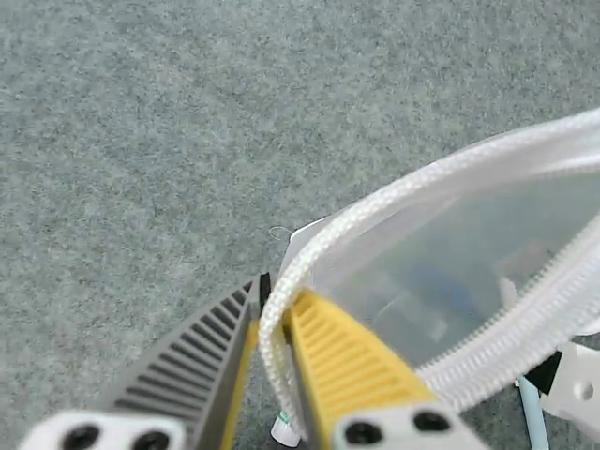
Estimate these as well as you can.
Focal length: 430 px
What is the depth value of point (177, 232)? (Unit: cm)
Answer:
The camera is 28.0 cm from point (177, 232).
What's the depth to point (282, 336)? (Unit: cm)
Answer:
About 11.7 cm from the camera.
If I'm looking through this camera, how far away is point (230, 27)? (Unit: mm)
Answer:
284 mm or so.
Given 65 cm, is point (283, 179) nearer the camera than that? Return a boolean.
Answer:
true
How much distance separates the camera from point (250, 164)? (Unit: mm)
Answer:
Looks like 286 mm.
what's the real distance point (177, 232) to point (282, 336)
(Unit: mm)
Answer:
179 mm or so.
